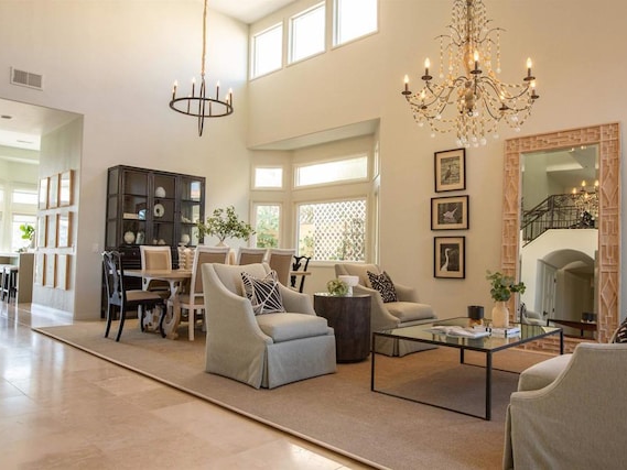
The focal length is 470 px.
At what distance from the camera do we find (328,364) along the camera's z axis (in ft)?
13.0

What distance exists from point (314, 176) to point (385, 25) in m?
3.01

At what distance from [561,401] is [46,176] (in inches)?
340

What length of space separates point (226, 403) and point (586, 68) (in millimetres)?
4914

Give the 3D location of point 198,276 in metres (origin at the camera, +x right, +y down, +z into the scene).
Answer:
(-1.33, 0.49, 5.47)

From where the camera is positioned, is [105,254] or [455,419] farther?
[105,254]

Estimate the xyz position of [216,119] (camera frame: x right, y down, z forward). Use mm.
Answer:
(-1788, -2137, 8665)

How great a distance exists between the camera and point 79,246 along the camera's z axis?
7.07 meters

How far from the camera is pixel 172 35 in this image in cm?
807

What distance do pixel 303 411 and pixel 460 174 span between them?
3941 millimetres

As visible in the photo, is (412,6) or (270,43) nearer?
(412,6)

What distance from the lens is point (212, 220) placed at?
638cm

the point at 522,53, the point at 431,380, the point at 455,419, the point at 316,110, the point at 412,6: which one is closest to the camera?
the point at 455,419

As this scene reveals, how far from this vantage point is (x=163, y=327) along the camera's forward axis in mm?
5731

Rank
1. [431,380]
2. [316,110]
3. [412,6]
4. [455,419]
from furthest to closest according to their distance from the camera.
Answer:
[316,110] > [412,6] > [431,380] > [455,419]

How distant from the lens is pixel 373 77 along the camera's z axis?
275 inches

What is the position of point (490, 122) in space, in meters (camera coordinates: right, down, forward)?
(2.14, -1.36, 5.59)

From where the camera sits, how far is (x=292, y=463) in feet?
7.51

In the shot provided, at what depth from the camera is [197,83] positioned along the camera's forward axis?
27.4 ft

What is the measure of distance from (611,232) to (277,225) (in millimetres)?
5943

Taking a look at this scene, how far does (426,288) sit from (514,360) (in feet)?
5.73

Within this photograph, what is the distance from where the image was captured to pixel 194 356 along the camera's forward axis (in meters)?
4.62

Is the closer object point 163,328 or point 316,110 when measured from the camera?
point 163,328
